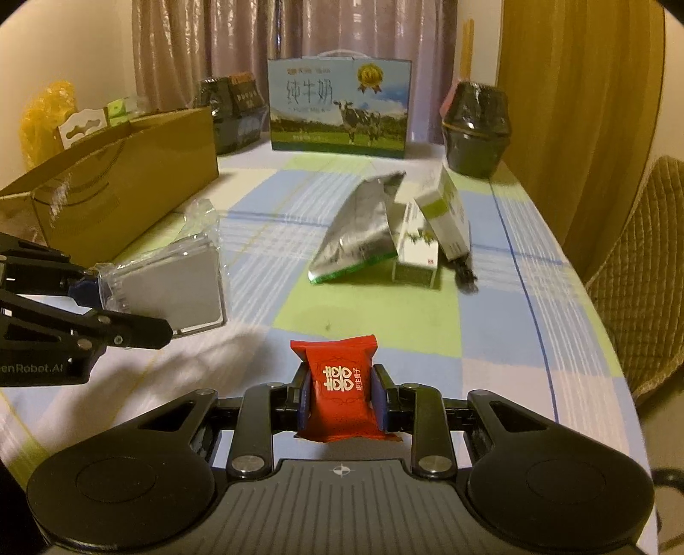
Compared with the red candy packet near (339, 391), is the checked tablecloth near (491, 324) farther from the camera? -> Yep
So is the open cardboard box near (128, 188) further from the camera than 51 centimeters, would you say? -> Nope
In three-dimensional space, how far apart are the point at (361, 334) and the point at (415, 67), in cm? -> 144.8 centimeters
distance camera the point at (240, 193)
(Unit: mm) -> 451 millimeters
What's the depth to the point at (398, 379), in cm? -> 21.0 centimeters
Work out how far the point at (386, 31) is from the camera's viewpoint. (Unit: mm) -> 1078 millimeters
